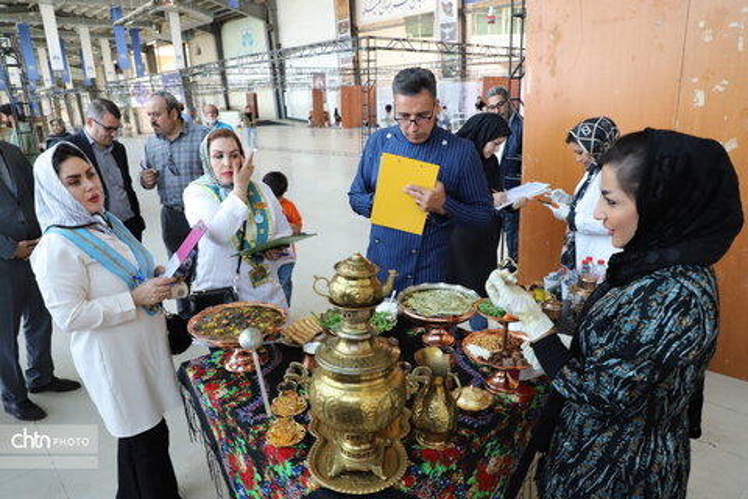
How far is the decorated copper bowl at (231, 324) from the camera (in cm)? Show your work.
Endpoints: (188, 331), (286, 316)
Physical size: about 34.5 cm
Size in pixels = sqrt((286 - 188)^2 + (331 - 316)^2) = 99 px
Focal length: about 440 px
Depth = focal length * physical size / size in pixels = 440 * 34.5 / 99 = 153.3 cm
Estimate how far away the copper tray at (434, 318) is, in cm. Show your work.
Endpoints: (397, 298), (480, 298)
Physical size: about 28.7 cm
Size in pixels = 480 - 397 = 83 px
Depth = focal length * physical size / size in pixels = 440 * 28.7 / 83 = 152.1 cm
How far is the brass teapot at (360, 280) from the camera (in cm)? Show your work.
Endpoints: (313, 281), (394, 280)
Physical size: about 14.6 cm
Size in pixels = sqrt((394 - 313)^2 + (281 - 280)^2) = 81 px
Depth = focal length * physical size / size in pixels = 440 * 14.6 / 81 = 79.3 cm
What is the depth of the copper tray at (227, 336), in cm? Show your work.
Endpoints: (187, 323), (285, 322)
Physical size: about 31.2 cm
Size in pixels = sqrt((285 - 187)^2 + (323 - 322)^2) = 98 px
Depth = focal length * physical size / size in pixels = 440 * 31.2 / 98 = 140.1 cm
